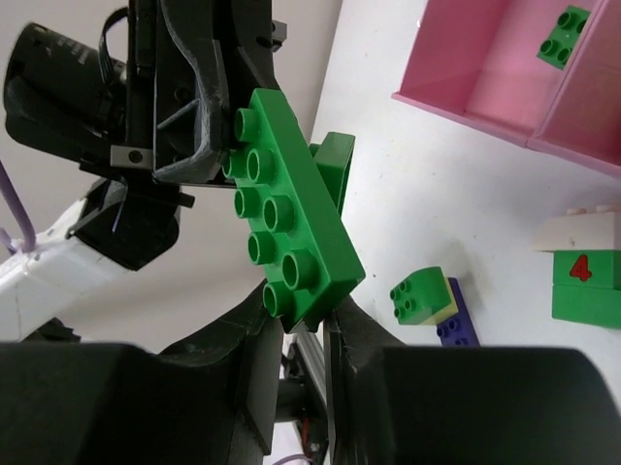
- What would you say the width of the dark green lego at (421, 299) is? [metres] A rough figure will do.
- Around 0.05 m across.
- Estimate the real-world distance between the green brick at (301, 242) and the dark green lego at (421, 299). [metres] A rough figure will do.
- Straight line: 0.22 m.
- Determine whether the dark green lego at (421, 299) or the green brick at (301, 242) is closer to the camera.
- The green brick is closest.
